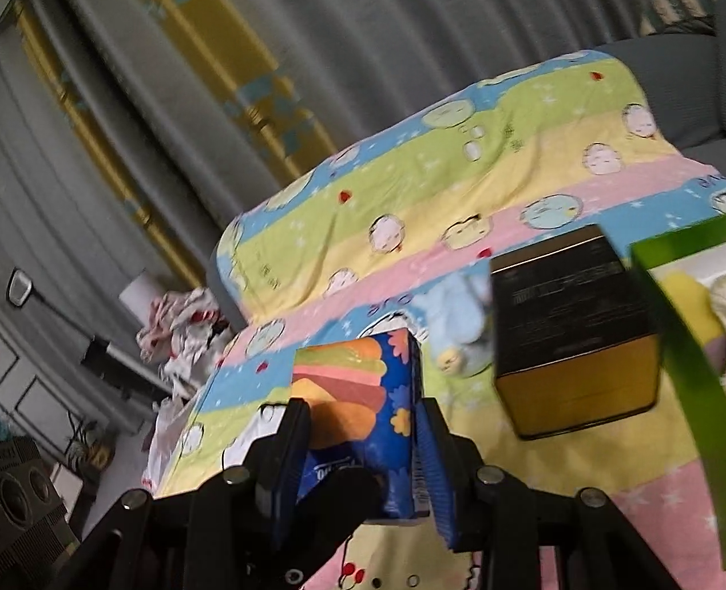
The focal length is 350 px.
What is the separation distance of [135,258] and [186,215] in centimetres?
37.1

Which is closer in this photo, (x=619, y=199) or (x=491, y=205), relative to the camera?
(x=619, y=199)

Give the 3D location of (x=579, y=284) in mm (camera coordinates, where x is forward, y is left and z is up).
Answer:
(223, -158, 10)

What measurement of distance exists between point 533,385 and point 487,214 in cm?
42.6

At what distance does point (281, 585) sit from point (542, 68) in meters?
0.789

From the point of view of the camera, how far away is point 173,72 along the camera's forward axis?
886 millimetres

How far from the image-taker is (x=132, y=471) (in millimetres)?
1463

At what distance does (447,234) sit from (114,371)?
4.482ft

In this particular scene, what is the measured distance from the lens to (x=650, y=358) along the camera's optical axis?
17.0 cm

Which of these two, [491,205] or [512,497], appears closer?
[512,497]

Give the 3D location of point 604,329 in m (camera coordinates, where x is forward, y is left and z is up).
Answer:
(0.184, -0.153, -0.019)

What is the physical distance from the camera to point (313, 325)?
0.608 meters

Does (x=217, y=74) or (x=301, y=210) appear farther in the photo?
(x=217, y=74)

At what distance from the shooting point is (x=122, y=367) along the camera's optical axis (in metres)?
1.192

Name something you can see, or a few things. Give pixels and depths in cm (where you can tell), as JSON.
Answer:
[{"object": "green box", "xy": [706, 381]}, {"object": "plush", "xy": [454, 319], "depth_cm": 31.3}, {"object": "pack", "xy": [363, 404], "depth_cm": 11.8}]

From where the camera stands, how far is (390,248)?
26.11 inches

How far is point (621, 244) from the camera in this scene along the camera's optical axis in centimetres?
34.1

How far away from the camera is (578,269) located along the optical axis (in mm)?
234
